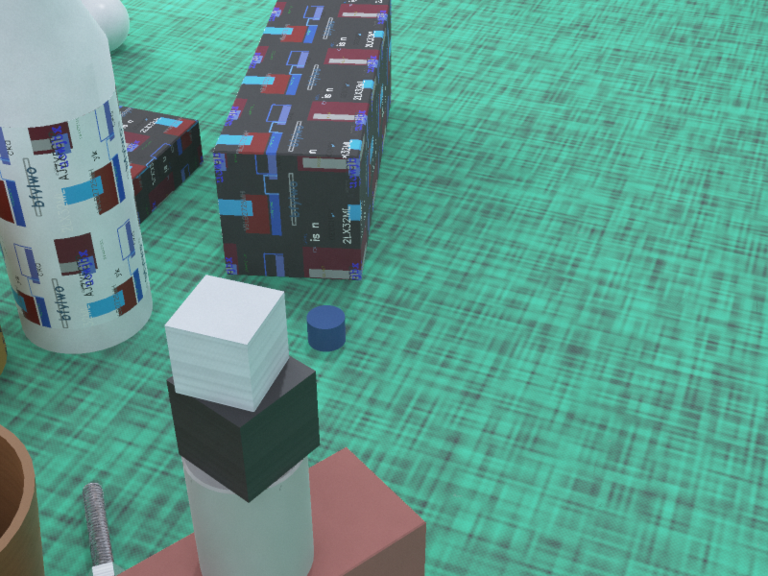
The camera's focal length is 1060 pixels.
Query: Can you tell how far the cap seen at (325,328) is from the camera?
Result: 487 millimetres.
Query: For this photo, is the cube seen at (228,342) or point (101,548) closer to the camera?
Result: Pretty sure it's the cube seen at (228,342).
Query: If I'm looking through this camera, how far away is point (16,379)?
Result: Looks like 481 millimetres.
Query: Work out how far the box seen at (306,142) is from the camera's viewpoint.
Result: Close to 507 millimetres.
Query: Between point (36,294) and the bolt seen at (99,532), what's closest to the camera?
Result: That's the bolt seen at (99,532).
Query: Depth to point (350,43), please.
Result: 597 millimetres, roughly.
